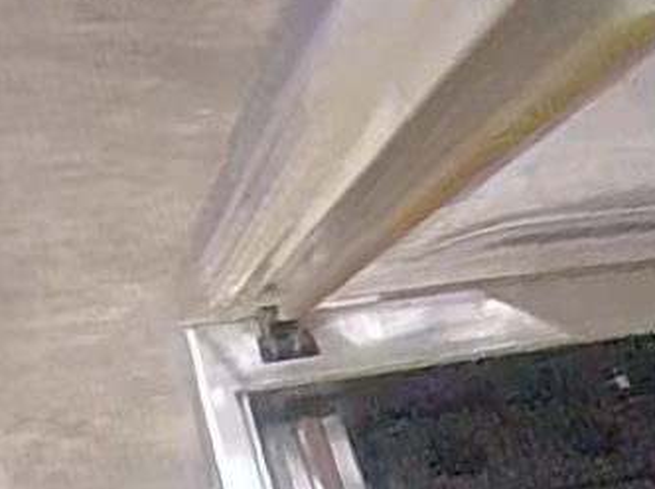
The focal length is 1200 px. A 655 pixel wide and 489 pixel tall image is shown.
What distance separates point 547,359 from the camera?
0.793 m

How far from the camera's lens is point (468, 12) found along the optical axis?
29.8 centimetres

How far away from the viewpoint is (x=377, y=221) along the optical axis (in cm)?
48.5

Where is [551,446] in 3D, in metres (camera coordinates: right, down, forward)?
(0.142, 0.129, 0.748)

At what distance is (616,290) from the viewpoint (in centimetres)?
83.4

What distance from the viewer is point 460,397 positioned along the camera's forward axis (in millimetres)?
773

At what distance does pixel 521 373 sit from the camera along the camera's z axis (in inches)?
30.89

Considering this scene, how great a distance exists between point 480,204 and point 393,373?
13.6cm

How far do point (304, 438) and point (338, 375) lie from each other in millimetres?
50

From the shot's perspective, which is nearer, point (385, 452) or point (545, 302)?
point (385, 452)

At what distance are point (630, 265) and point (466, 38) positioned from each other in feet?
1.768

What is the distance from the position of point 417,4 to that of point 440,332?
1.716ft

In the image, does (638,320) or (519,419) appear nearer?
(519,419)

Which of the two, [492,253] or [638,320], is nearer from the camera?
[492,253]

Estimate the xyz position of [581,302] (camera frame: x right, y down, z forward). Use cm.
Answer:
(18.0, 4.1, 83.6)

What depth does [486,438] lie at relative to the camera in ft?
2.468

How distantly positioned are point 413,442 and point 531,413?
0.081 m

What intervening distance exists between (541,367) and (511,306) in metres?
0.050

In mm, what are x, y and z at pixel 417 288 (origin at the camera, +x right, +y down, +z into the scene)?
(60, 29, 792)

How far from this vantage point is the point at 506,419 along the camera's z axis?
2.503ft

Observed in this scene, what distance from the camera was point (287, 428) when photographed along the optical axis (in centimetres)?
74.9
